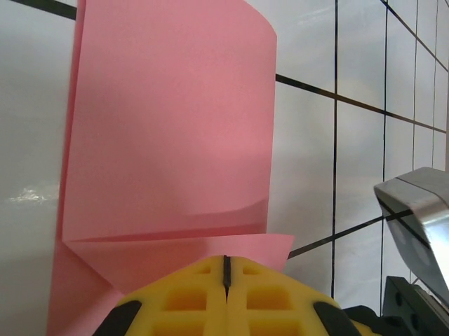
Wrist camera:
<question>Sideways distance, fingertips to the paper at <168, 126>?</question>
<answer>Looks like 23 millimetres to the left.</answer>
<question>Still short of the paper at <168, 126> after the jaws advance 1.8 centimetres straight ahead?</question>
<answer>yes</answer>
